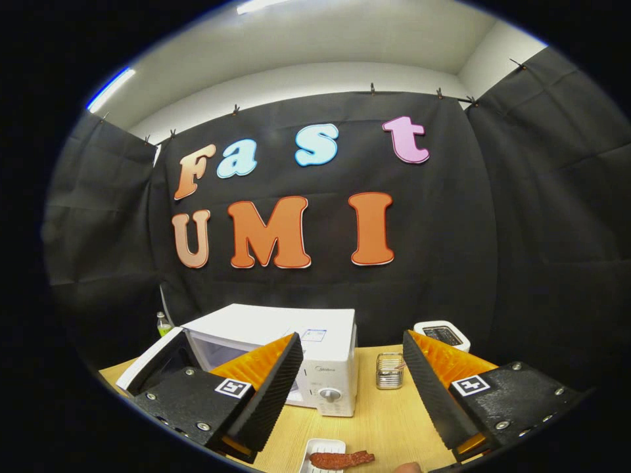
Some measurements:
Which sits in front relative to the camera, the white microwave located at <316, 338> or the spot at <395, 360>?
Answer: The white microwave located at <316, 338>.
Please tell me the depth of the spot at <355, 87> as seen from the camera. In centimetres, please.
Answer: 93.3 cm.
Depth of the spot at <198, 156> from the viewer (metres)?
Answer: 0.903 m.
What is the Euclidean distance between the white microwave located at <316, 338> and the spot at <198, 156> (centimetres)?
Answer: 107.8 cm.
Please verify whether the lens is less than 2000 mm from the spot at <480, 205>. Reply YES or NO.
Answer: YES.
